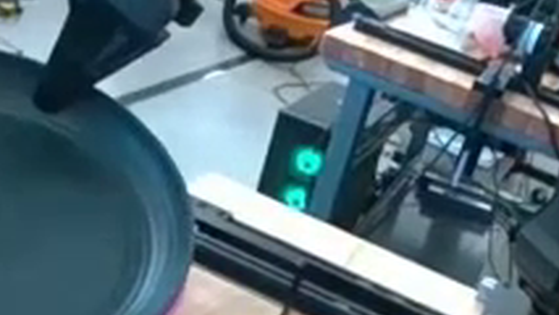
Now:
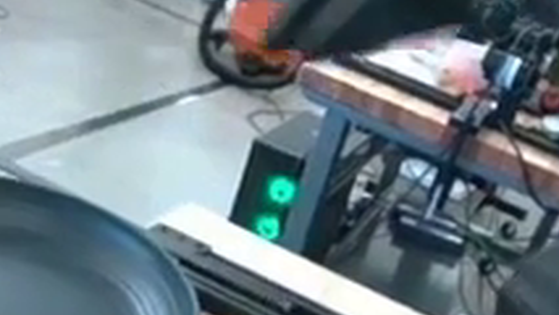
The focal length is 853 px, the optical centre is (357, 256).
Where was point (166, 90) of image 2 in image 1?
[192, 66]
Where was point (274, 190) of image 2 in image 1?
[300, 161]
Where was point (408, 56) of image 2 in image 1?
[431, 21]
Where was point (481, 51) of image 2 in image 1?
[504, 14]
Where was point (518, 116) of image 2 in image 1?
[544, 78]
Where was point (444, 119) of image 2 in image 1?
[468, 83]
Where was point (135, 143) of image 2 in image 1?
[162, 119]
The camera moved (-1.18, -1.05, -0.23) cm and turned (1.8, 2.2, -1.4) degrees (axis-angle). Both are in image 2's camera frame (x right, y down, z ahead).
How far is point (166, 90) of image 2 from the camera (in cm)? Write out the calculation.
Match in image 1: (192, 66)
Lens distortion: small
Without the rotation = (192, 66) rotated by (-1.8, -2.2, 1.4) degrees = (163, 88)
Disparity in x = 163 - 166 = -3 px, too small to triangulate
Depth ≈ 392.9 cm
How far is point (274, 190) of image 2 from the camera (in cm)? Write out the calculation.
Match in image 1: (300, 161)
Lens distortion: small
Without the rotation = (300, 161) rotated by (-1.8, -2.2, 1.4) degrees = (269, 186)
Disparity in x = 269 - 274 = -5 px, too small to triangulate
Depth ≈ 235.7 cm
